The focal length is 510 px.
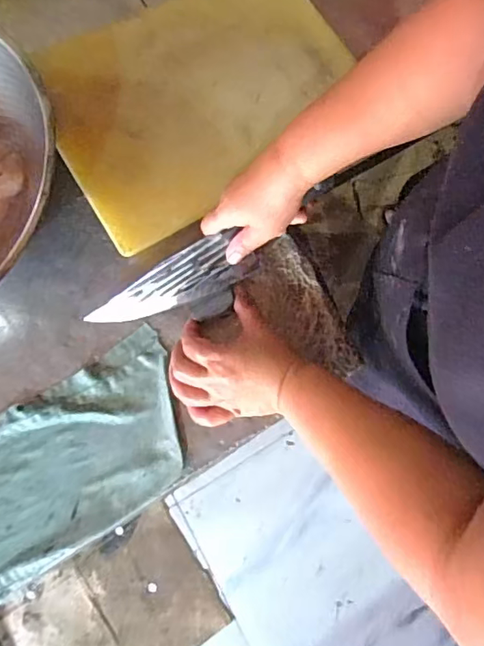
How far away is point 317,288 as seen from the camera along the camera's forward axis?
0.560 m

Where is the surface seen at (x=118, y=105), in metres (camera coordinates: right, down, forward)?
(-0.131, -0.245, 0.544)

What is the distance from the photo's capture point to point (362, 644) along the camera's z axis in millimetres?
1346

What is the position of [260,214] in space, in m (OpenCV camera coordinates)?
(0.020, -0.103, 0.448)

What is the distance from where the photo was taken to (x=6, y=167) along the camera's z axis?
1.870ft

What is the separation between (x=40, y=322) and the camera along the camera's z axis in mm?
592

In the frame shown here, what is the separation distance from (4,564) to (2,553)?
10 millimetres

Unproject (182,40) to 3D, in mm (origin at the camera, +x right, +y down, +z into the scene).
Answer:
(-66, -334, 557)

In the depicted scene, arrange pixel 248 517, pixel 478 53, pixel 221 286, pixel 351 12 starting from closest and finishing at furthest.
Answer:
pixel 478 53
pixel 221 286
pixel 351 12
pixel 248 517

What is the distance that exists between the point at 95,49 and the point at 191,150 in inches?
6.19

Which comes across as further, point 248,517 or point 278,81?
point 248,517

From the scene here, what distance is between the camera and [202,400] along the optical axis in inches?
21.12

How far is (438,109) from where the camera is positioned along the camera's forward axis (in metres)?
0.363

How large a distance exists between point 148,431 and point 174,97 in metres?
0.365

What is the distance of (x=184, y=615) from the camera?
4.431 feet

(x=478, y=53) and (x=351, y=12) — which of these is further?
(x=351, y=12)

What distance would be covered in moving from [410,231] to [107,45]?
40.4cm

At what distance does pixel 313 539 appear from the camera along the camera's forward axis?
1.362 metres

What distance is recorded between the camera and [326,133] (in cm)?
39.2

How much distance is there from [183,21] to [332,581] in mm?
1284

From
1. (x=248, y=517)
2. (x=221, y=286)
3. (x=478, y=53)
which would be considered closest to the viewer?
(x=478, y=53)

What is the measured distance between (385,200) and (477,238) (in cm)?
123.9
